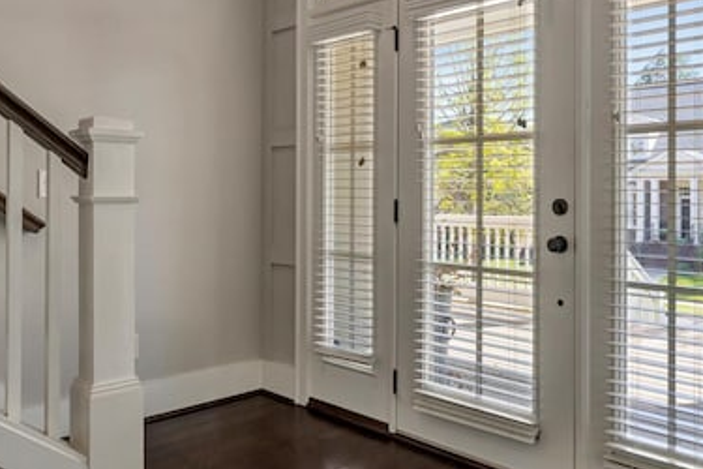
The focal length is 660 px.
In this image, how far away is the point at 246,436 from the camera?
319 cm

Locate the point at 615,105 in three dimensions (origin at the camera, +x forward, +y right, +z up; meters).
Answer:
(2.26, 0.94, 0.46)

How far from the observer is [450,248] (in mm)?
2853

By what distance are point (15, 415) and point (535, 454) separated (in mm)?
1813

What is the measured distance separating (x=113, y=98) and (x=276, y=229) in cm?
112

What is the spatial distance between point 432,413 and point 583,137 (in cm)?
137

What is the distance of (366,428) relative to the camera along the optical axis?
322 centimetres

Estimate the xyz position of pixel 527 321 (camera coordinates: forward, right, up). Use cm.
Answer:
(257, 70, -34)

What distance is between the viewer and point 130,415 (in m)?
2.11

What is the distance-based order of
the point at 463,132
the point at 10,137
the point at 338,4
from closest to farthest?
the point at 10,137 → the point at 463,132 → the point at 338,4

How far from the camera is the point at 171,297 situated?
3546 mm

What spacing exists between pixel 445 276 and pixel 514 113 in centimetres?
78

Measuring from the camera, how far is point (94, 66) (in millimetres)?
3222

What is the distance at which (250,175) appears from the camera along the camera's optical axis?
386 centimetres

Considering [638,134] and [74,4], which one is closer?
[638,134]

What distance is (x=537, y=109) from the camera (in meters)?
2.50

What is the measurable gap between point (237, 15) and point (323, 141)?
0.94m

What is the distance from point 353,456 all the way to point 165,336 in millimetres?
1236

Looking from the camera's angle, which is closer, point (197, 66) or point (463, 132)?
point (463, 132)

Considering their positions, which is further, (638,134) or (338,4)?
(338,4)

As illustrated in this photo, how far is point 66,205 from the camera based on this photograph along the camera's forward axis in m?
3.14

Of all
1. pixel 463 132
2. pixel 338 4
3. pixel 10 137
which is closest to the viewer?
pixel 10 137

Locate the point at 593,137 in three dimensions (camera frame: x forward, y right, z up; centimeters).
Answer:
(235, 89, 36)
